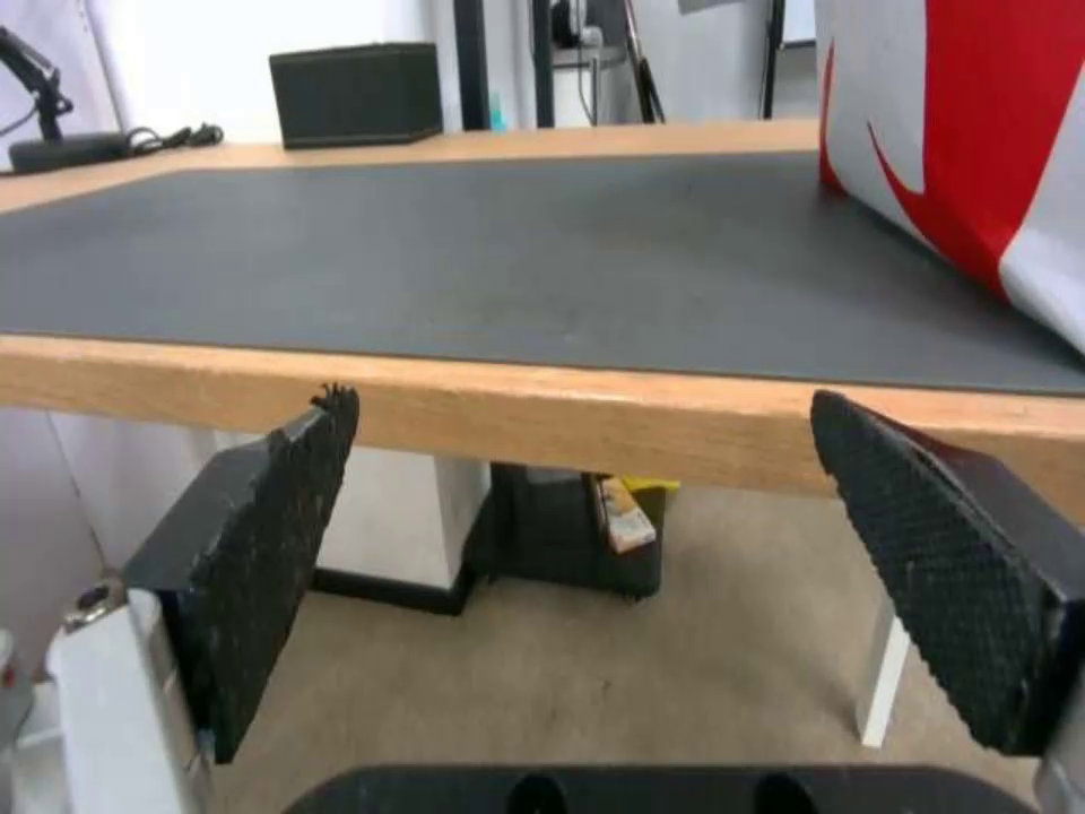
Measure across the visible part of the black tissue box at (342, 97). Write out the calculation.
Actual size ~ 22.4 cm
Edges: (277, 104), (439, 89)
Size in pixels = sqrt((439 - 277)**2 + (104 - 89)**2) = 163 px
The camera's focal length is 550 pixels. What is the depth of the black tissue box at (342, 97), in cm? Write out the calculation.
Distance = focal length * actual size / size in pixels = 550 * 22.4 / 163 = 75.6 cm
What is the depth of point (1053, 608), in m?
0.068
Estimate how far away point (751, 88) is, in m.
2.623
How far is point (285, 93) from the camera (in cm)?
75.6
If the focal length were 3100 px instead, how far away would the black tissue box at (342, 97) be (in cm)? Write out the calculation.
Distance = focal length * actual size / size in pixels = 3100 * 22.4 / 163 = 426.0 cm
